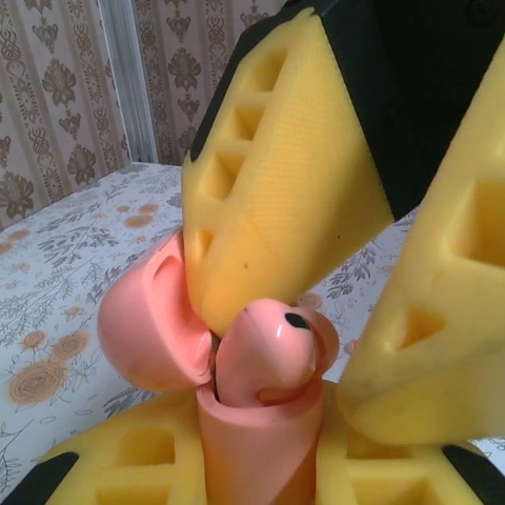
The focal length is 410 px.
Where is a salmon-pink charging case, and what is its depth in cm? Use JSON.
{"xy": [156, 341], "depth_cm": 6.4}
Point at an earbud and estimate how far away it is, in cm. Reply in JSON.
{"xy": [277, 344], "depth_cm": 5.9}
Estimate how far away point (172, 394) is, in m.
0.079
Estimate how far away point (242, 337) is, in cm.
6.2
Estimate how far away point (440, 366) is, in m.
0.043
